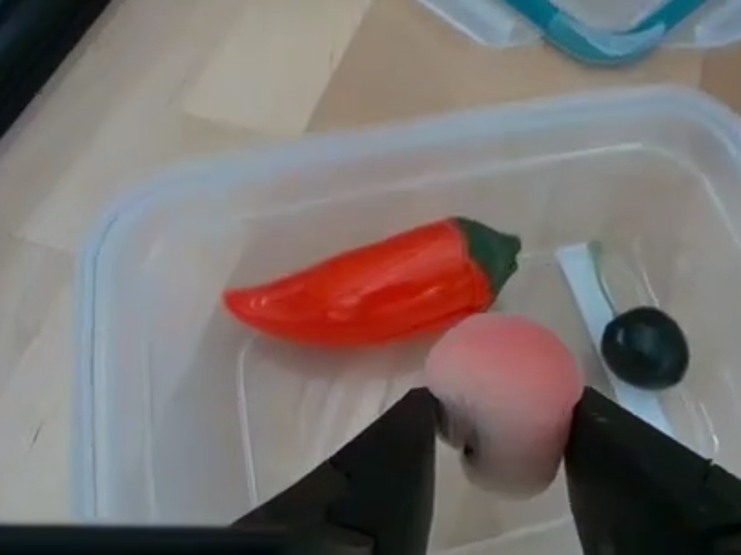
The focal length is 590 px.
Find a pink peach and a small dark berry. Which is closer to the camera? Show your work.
Pink peach: pixel (503, 401), depth ≈ 9.8 cm
Small dark berry: pixel (643, 348), depth ≈ 16.5 cm
Compare the depths: 9.8 < 16.5
Closer to the camera: pink peach
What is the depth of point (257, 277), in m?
0.181
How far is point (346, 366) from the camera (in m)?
0.179
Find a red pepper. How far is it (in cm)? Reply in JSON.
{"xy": [363, 290], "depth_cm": 16.3}
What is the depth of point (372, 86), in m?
0.227
